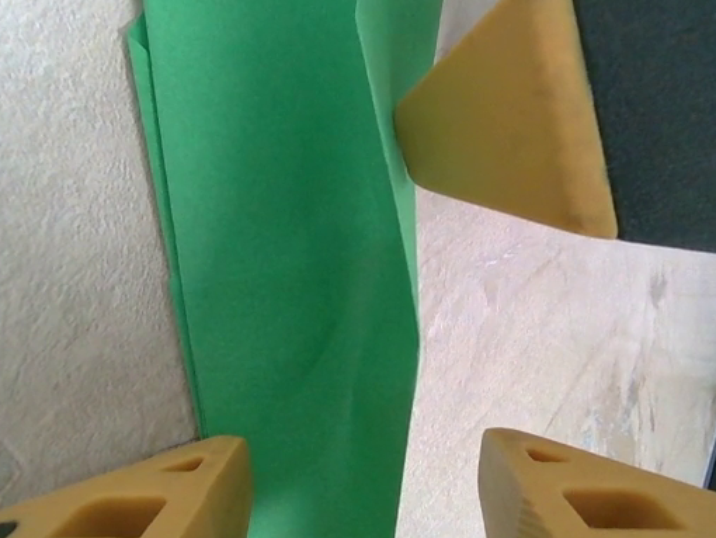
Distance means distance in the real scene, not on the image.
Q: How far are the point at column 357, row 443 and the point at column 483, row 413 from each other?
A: Approx. 2.1 inches.
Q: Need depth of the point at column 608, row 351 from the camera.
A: Approx. 8.7 inches.
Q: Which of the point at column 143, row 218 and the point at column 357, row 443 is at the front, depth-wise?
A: The point at column 143, row 218.
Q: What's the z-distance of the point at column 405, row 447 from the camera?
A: Approx. 5.0 inches.
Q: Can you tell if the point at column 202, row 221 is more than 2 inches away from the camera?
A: Yes.
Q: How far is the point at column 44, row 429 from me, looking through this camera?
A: Approx. 3.1 inches.
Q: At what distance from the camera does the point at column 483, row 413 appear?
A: Approx. 6.2 inches.
